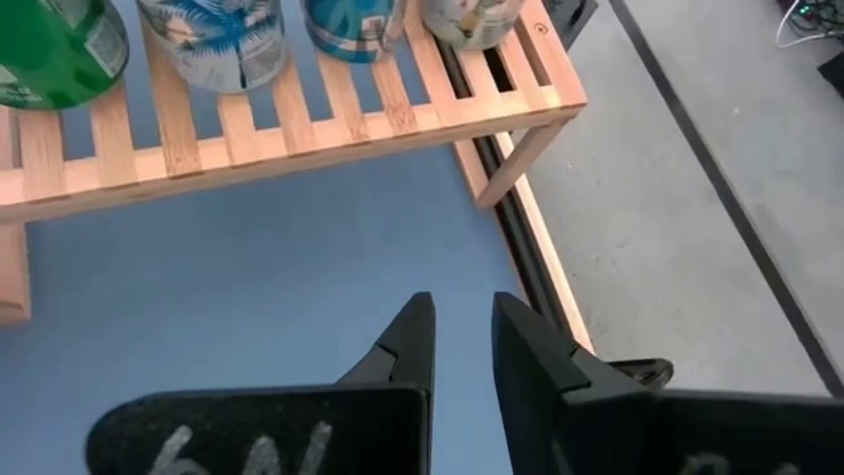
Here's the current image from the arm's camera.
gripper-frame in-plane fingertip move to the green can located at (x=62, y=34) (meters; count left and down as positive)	[+0.149, -0.072]
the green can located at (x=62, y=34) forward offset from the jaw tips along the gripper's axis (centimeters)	8.0
